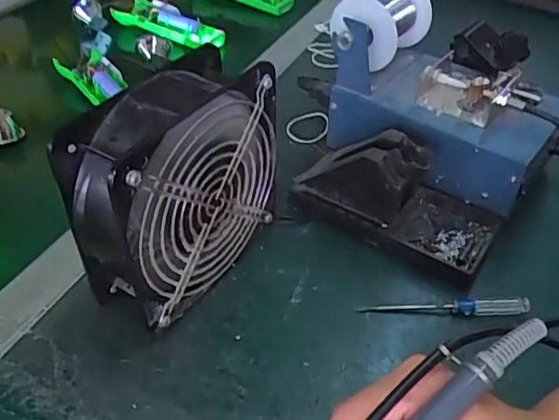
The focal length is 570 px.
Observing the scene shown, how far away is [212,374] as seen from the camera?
371 mm

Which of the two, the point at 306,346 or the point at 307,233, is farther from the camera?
the point at 307,233

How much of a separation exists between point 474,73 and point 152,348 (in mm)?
382

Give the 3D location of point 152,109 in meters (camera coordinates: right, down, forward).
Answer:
(-0.076, -0.061, 0.342)

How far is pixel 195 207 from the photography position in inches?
14.33

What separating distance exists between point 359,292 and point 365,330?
3.3 centimetres

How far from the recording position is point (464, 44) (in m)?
0.532

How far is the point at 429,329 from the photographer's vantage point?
0.400 metres

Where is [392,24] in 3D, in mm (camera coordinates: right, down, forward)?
(108, -176, 537)

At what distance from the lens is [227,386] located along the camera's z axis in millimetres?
365

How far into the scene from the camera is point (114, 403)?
35.5 cm

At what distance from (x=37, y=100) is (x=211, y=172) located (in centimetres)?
92.1

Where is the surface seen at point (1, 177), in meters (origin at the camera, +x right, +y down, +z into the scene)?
(-0.299, -0.035, 0.608)

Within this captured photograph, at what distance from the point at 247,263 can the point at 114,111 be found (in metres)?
0.161

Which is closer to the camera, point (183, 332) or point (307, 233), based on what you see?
point (183, 332)

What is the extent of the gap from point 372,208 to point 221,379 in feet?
0.587

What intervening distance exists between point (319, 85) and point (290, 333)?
261 mm

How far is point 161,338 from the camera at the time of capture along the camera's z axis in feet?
1.269

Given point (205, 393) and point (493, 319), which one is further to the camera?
point (493, 319)

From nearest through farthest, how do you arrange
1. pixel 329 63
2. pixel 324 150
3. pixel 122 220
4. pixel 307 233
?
pixel 122 220 → pixel 307 233 → pixel 324 150 → pixel 329 63

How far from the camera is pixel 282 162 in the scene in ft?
1.737

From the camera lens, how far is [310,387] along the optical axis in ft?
1.199

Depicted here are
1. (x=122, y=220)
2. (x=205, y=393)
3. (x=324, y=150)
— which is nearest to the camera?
(x=122, y=220)
